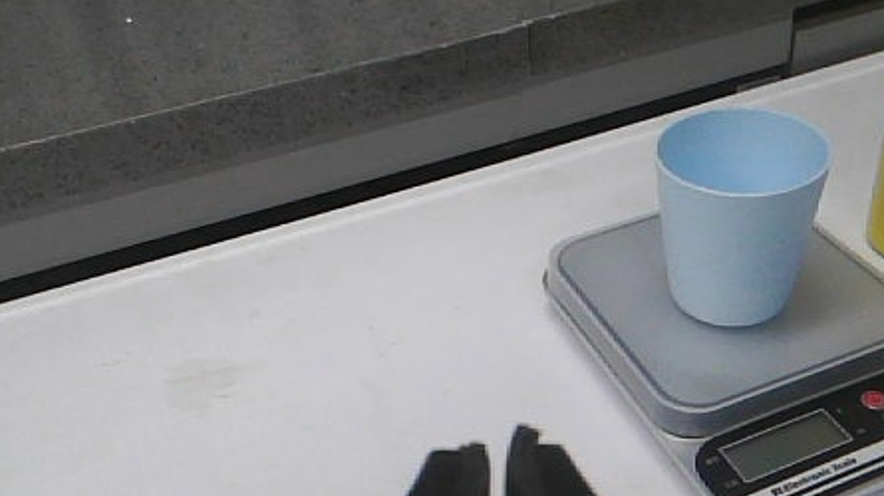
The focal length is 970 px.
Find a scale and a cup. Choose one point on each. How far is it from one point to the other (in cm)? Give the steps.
Scale: at (819, 417), depth ≈ 43.4 cm
Cup: at (739, 169), depth ≈ 46.4 cm
Gap across the image ≈ 11.7 cm
Depth gap = 46.4 − 43.4 = 3.0 cm
Total distance = √(gap across the image² + depth gap²) = √(11.7² + 3.0²) = 12.1 cm
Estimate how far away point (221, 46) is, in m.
0.624
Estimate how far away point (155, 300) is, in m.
0.576
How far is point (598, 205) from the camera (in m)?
0.616
